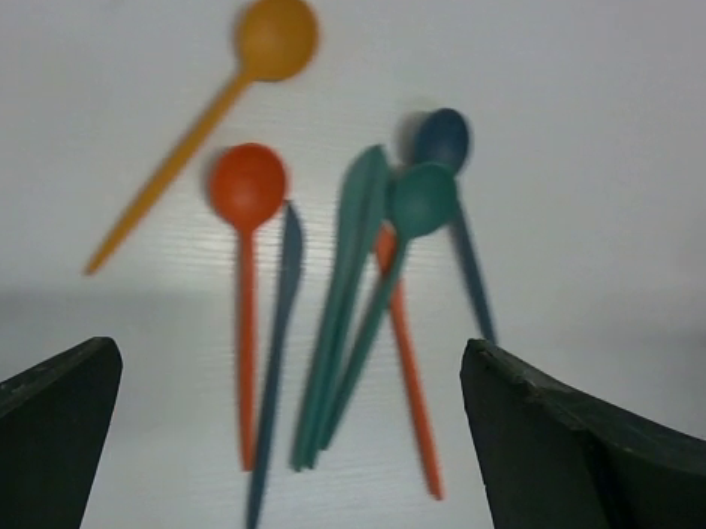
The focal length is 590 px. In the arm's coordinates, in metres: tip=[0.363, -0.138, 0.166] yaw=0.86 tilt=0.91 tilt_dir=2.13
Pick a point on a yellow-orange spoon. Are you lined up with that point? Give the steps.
Yellow-orange spoon: pixel (272, 38)
Where the gripper would land if it went straight down: (187, 308)
Error right in the image: about 0.043 m
Error up in the image: about 0.140 m
Image right, in the arm's axes = (cos(yaw), sin(yaw)) = (cos(0.86), sin(0.86)) = (0.652, 0.758)
Image up, in the arm's axes = (-sin(yaw), cos(yaw)) = (-0.758, 0.652)
Move = error right * image right + error up * image up = 0.043 * (0.652, 0.758) + 0.140 * (-0.758, 0.652) = (-0.078, 0.124) m
New position = tip + move = (0.363, -0.138) + (-0.078, 0.124) = (0.285, -0.014) m
Length of the move = sqrt((-0.078)^2 + 0.124^2) = 0.146 m
Lined up (within 0.02 m)? 0.146 >= 0.02, so no
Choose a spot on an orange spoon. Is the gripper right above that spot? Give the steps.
Orange spoon: pixel (248, 187)
Where the gripper would land if it went straight down: (187, 308)
Error right in the image: about 0.029 m
Error up in the image: about 0.062 m
Image right, in the arm's axes = (cos(yaw), sin(yaw)) = (cos(0.86), sin(0.86)) = (0.652, 0.758)
Image up, in the arm's axes = (-sin(yaw), cos(yaw)) = (-0.758, 0.652)
Move = error right * image right + error up * image up = 0.029 * (0.652, 0.758) + 0.062 * (-0.758, 0.652) = (-0.028, 0.062) m
New position = tip + move = (0.363, -0.138) + (-0.028, 0.062) = (0.335, -0.076) m
Length of the move = sqrt((-0.028)^2 + 0.062^2) = 0.068 m
Lined up (within 0.02 m)? 0.068 >= 0.02, so no
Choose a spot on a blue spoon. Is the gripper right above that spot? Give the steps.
Blue spoon: pixel (443, 139)
Where the gripper would land if it went straight down: (187, 308)
Error right in the image: about 0.142 m
Error up in the image: about 0.093 m
Image right, in the arm's axes = (cos(yaw), sin(yaw)) = (cos(0.86), sin(0.86)) = (0.652, 0.758)
Image up, in the arm's axes = (-sin(yaw), cos(yaw)) = (-0.758, 0.652)
Move = error right * image right + error up * image up = 0.142 * (0.652, 0.758) + 0.093 * (-0.758, 0.652) = (0.022, 0.168) m
New position = tip + move = (0.363, -0.138) + (0.022, 0.168) = (0.385, 0.030) m
Length of the move = sqrt(0.022^2 + 0.168^2) = 0.169 m
Lined up (within 0.02 m)? 0.169 >= 0.02, so no
